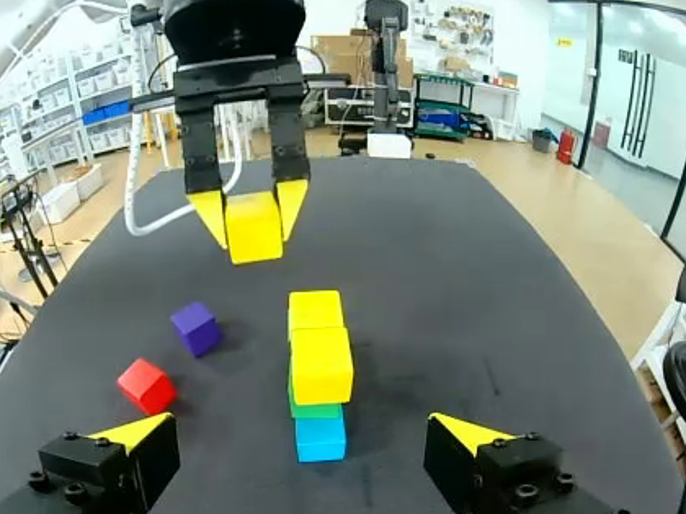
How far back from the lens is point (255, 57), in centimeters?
17.4 cm.
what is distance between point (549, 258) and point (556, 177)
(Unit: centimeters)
332.1 cm.
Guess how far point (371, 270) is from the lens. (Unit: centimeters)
37.7 cm.
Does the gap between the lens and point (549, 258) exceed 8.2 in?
Yep.
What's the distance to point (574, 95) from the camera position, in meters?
3.292 m.
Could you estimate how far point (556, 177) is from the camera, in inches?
117.9 in.
